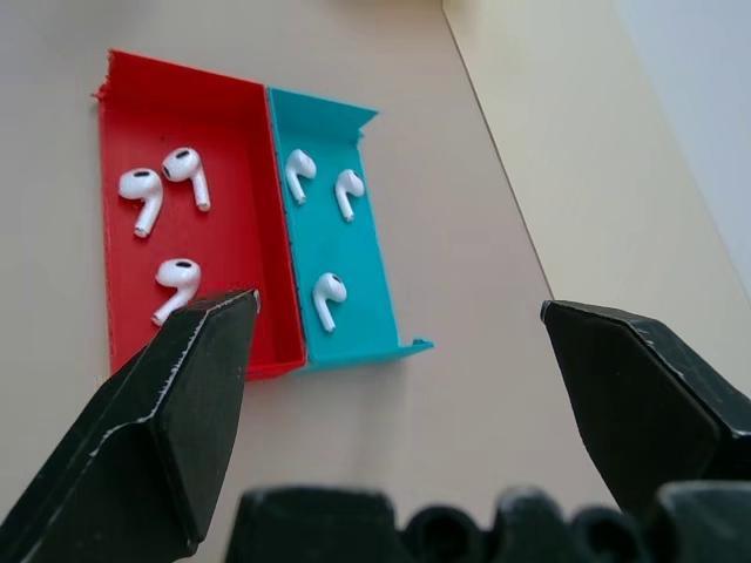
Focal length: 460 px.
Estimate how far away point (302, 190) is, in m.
0.269
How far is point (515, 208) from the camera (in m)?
0.392
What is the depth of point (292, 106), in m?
0.257
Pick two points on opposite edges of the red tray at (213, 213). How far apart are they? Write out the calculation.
Real size ≈ 8.1 cm
Endpoints: (105, 219), (282, 210)
Size in pixels = sqrt((282 - 105)^2 + (219 - 210)^2) = 177 px
